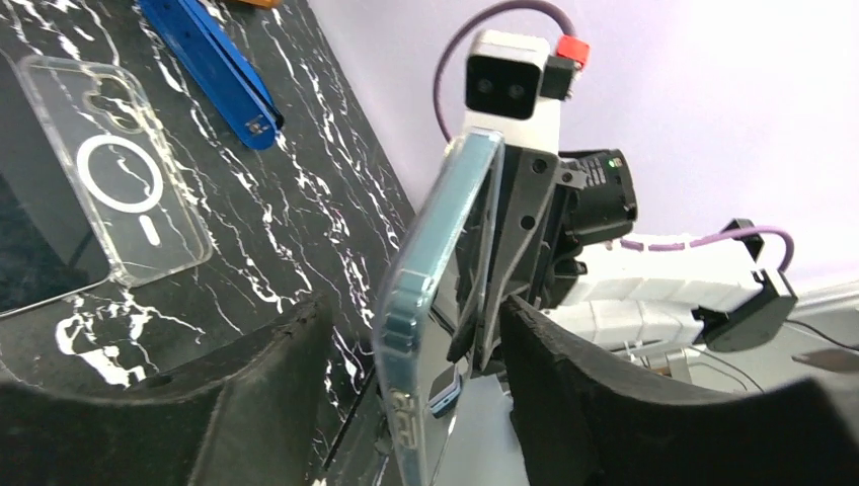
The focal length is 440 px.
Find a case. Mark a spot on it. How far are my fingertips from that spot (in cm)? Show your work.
Where the fingertips would meet: at (414, 299), depth ~ 14.9 cm
Case: at (87, 96), depth ~ 29.1 cm
Forward = object depth - fingertip depth = 29.1 - 14.9 = 14.2 cm
Right of the fingertips ~ -22.3 cm
Down from the fingertips ~ -11.9 cm
Total distance = sqrt(forward**2 + right**2 + down**2) = sqrt(14.2**2 + (-22.3)**2 + (-11.9)**2) = 29.0 cm
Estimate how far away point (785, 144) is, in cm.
61.6
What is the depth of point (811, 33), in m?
0.555
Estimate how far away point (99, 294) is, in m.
0.260
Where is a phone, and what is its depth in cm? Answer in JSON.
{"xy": [55, 263], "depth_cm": 24.1}
